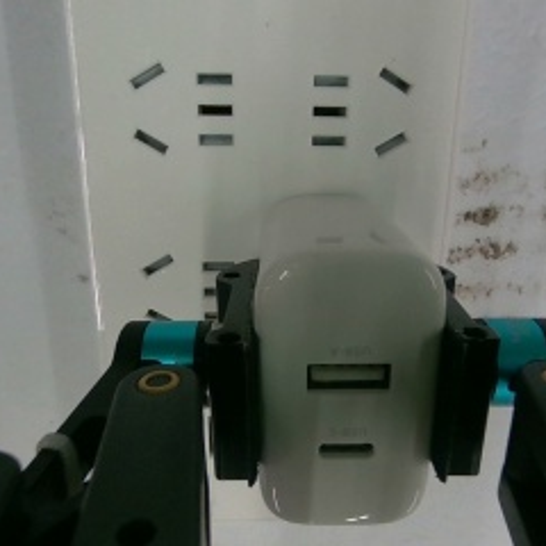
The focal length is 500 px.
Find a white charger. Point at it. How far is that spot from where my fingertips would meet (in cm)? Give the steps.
Where the fingertips would meet: at (318, 301), depth ≈ 11.2 cm
White charger: at (349, 299), depth ≈ 7.7 cm
Forward = object depth - fingertip depth = 7.7 - 11.2 = -3.5 cm
Right of the fingertips ≈ 0.2 cm
Down from the fingertips ≈ -0.2 cm
Distance = √(forward² + right² + down²) = √((-3.5)² + 0.2² + (-0.2)²) = 3.5 cm
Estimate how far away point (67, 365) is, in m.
0.154
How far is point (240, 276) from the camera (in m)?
0.117
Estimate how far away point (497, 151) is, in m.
0.143
